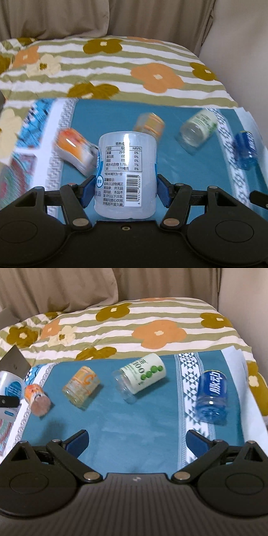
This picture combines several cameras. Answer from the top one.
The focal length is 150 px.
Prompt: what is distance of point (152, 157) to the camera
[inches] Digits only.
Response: 5.3

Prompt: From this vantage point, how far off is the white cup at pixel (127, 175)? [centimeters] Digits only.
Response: 12.1

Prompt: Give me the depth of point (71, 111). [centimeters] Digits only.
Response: 36.3

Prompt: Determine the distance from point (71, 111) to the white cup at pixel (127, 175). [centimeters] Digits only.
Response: 29.9

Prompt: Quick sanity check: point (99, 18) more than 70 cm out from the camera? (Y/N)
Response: Y

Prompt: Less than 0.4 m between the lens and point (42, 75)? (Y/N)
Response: N

